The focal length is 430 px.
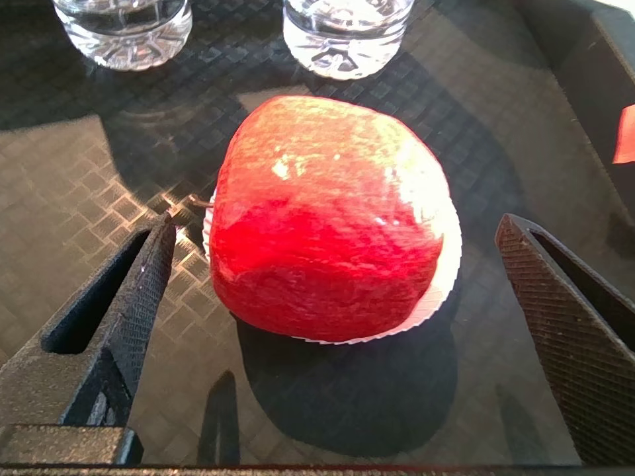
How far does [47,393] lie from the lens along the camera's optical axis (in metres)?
0.063

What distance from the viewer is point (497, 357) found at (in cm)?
16.8

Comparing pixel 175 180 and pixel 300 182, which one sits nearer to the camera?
pixel 300 182

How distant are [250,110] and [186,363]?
12.8 centimetres

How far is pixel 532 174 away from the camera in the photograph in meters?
0.213

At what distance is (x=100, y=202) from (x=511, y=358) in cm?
18.2

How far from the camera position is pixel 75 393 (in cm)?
6.4

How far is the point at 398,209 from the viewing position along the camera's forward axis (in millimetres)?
108

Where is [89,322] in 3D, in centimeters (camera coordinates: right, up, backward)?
(-4.6, -1.7, -8.3)

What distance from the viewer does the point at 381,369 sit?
0.161 m

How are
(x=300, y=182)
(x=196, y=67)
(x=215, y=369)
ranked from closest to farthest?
(x=300, y=182) < (x=215, y=369) < (x=196, y=67)

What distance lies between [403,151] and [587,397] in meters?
0.069

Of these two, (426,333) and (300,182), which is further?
(426,333)

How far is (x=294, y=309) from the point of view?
0.118m

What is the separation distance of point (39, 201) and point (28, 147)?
0.032 m

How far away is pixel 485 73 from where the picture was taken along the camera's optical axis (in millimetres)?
244

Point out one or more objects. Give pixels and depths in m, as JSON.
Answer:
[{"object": "black tray", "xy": [10, 185], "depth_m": 0.180}, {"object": "glossy red apple", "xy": [328, 212], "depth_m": 0.105}]

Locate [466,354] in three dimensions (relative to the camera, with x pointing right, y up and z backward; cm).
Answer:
(5.8, -4.5, -16.8)
